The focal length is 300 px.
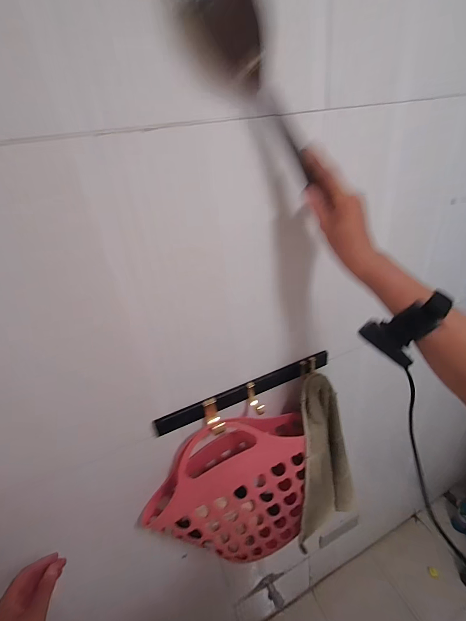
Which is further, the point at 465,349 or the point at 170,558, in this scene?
the point at 170,558

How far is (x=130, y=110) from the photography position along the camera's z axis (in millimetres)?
322

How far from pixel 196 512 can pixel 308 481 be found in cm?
20.8

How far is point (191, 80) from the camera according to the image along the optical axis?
0.330 m

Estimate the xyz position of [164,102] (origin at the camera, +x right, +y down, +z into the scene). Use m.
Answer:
(-0.076, -0.232, 0.332)

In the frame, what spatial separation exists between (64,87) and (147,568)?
0.846 metres

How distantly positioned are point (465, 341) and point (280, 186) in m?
0.292

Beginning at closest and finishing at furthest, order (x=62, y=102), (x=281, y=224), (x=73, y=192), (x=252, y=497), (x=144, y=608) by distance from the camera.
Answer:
(x=62, y=102)
(x=73, y=192)
(x=281, y=224)
(x=252, y=497)
(x=144, y=608)

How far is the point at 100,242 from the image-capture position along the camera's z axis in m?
0.366

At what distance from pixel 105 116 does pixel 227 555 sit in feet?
2.322

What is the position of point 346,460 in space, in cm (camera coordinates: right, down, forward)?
(25.0, 33.2, 65.9)

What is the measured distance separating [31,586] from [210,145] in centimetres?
59.8

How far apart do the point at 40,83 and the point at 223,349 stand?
39.8 cm

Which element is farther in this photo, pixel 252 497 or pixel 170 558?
pixel 170 558

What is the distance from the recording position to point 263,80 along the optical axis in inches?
13.34

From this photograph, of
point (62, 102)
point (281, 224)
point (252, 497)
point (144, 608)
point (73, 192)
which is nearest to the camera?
point (62, 102)

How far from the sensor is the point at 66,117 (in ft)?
0.965

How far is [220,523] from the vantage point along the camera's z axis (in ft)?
1.746

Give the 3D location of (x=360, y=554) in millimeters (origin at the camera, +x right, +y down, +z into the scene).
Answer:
(499, 954, 1165)

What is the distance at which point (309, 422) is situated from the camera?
552 mm

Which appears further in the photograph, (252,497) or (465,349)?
(252,497)

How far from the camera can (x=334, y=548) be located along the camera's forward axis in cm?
118.0

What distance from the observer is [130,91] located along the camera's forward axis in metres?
0.314
